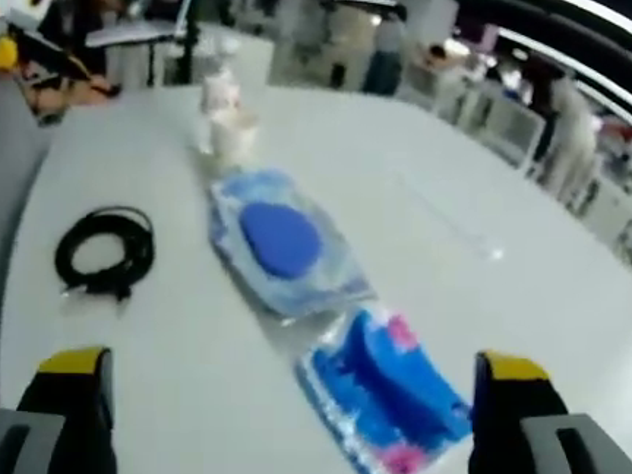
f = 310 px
Of the point at (470, 29) and the point at (243, 22), the one farther from the camera is the point at (243, 22).
The z-distance from the camera to the point at (331, 28) is fourteen feet.
Between the point at (81, 284) and the point at (508, 152), the one that lies farther from the camera is the point at (508, 152).
Measured from the camera, the point at (319, 68) is fifteen feet away.
